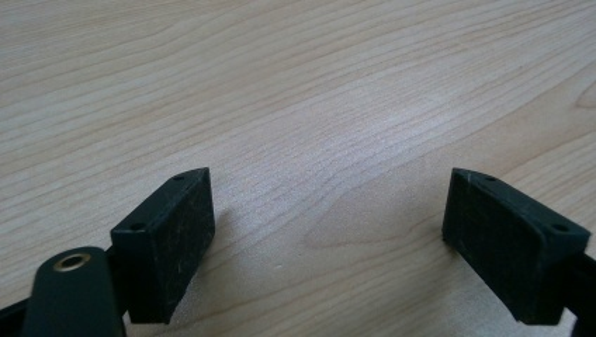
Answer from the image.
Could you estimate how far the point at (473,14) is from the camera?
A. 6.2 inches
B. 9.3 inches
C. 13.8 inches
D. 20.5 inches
A. 6.2 inches
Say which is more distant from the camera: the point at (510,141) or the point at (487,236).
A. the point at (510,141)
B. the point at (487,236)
A. the point at (510,141)
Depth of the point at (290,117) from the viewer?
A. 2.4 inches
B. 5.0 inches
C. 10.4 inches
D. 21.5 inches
B. 5.0 inches
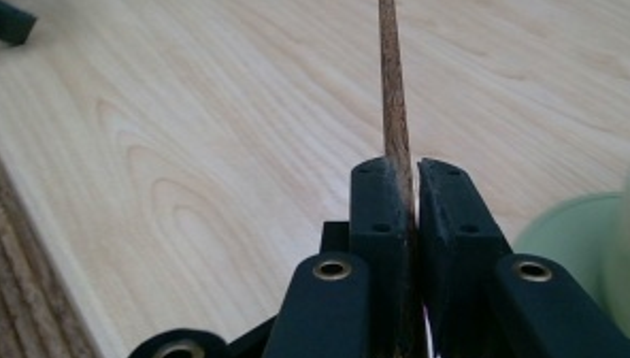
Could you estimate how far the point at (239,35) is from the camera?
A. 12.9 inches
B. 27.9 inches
A. 12.9 inches
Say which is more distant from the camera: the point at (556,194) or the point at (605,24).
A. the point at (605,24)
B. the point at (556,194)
A. the point at (605,24)
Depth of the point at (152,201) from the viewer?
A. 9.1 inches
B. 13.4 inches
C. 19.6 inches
A. 9.1 inches
